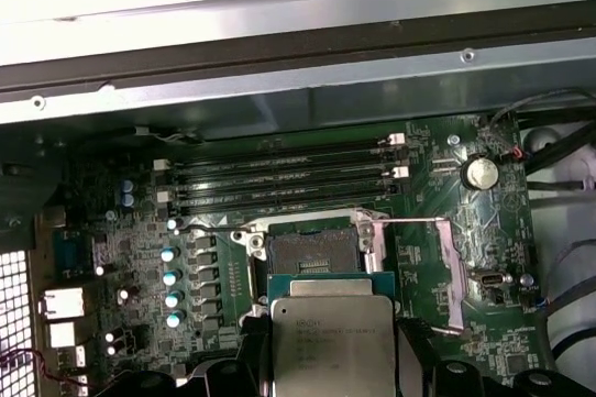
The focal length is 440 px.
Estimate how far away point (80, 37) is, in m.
0.312
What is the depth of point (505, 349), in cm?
27.5
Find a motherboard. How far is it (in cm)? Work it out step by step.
Pixel: (184, 230)
Edge pixels: (54, 249), (533, 249)
Apparent span = 533 - 54 = 479 px
Actual span ≈ 30.5 cm
Depth = focal length * actual span / apparent span = 440 * 30.5 / 479 = 28.0 cm
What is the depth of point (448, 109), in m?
0.264
